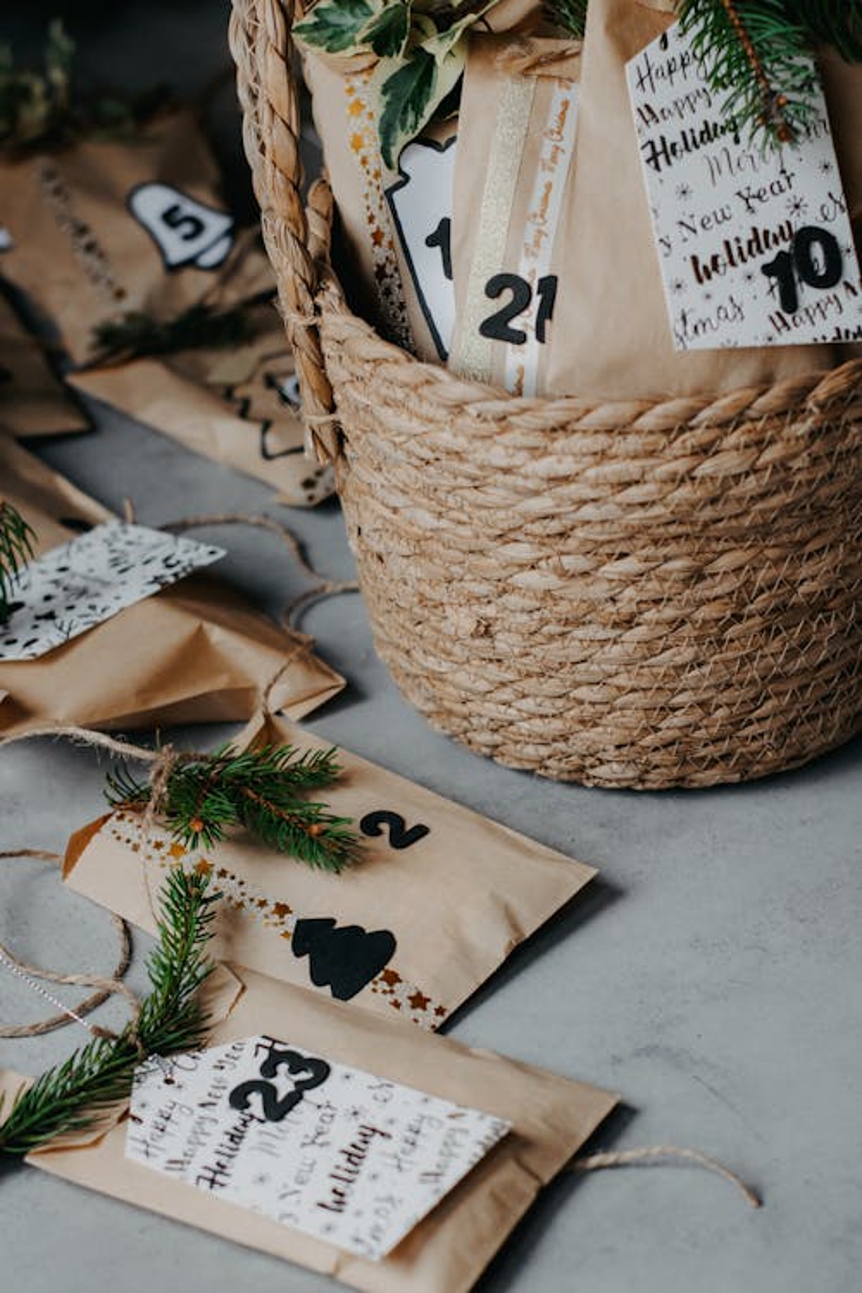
> If I'm looking through this camera, how far away is the twine string at (657,1159)?
[1] 2653 mm
[2] 1266 mm
[3] 605 mm
[3]
> If I'm looking through this camera, how far away is the white gift tag at (306,1140)?
[1] 600 mm
[2] 1092 mm
[3] 1987 mm
[1]
> If I'm looking through this camera, how far away is the pine sprig at (250,802)?
[1] 352 mm
[2] 1361 mm
[3] 692 mm
[3]
> If I'm looking through this camera, how far away is the kraft paper gift bag at (369,909)?
[1] 673 mm
[2] 1103 mm
[1]
